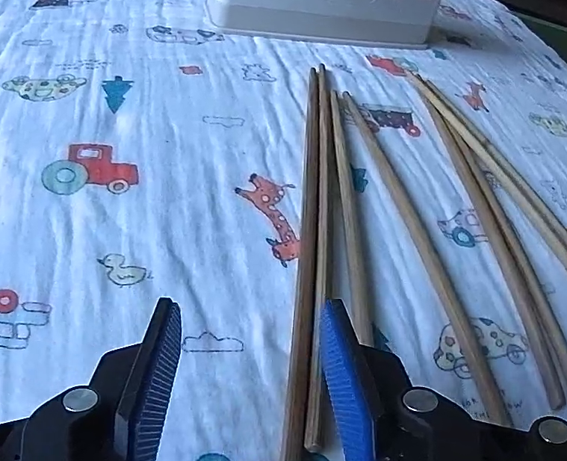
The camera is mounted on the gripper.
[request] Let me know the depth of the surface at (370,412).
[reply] 7.7 centimetres
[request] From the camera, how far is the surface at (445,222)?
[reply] 22.6 centimetres
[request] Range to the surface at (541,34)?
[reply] 82.0 centimetres
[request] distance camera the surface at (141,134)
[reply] 22.2 centimetres
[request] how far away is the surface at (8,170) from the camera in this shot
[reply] 18.8 centimetres
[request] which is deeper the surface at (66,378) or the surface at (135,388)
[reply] the surface at (66,378)
